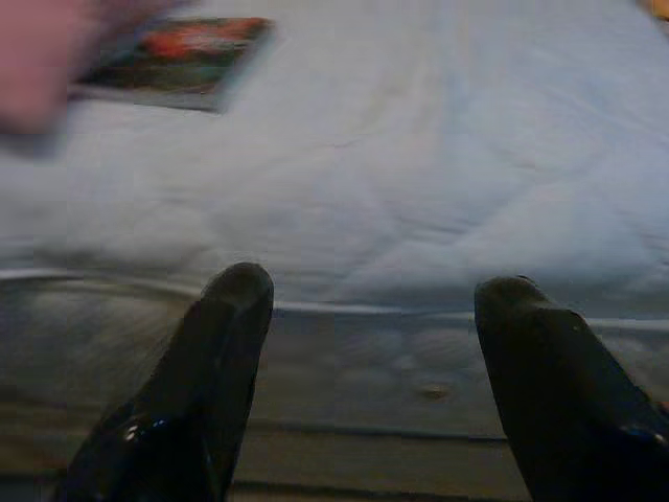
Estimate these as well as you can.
The estimated depth of point <229, 31> from the camera is 0.53 m.
In the real scene, point <174, 292> and point <585, 176> are separated by 0.36 m, point to point.
The vector from point <229, 31> to point <107, 169> has a length of 0.27 m.
